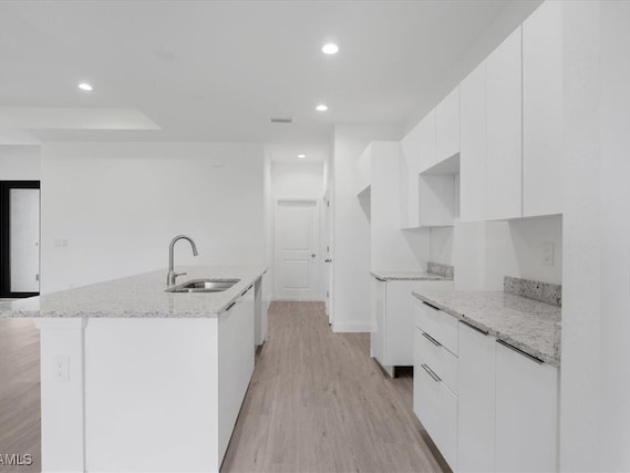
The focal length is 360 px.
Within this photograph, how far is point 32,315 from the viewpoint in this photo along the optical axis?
1437 mm

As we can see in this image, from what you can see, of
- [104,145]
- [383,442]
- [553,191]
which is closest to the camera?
[553,191]

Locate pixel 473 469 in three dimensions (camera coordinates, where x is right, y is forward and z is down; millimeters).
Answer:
(634, 1442, 932)

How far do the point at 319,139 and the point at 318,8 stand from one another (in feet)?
9.78

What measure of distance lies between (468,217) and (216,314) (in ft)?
4.68

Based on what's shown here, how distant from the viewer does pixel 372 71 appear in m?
3.26

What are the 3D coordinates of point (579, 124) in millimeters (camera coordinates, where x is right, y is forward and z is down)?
(646, 882, -273)

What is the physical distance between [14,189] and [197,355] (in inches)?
284

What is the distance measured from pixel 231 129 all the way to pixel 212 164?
95cm

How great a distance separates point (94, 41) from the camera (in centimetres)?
277

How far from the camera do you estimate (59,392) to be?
4.99 ft

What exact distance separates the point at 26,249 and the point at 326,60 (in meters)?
6.80

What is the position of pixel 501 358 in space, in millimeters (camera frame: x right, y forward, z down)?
(655, 1268, 429)

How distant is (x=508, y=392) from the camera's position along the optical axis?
1218 mm

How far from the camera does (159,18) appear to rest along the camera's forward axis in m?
2.47

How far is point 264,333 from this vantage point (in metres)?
3.92

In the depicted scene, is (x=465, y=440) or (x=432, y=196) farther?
(x=432, y=196)

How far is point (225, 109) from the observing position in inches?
165

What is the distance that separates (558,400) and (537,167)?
0.86 meters

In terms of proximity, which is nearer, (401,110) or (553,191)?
(553,191)

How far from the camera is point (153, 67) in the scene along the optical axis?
3.18 meters

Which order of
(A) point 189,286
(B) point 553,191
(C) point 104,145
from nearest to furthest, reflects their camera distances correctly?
1. (B) point 553,191
2. (A) point 189,286
3. (C) point 104,145

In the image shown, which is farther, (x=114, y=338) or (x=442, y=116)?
(x=442, y=116)
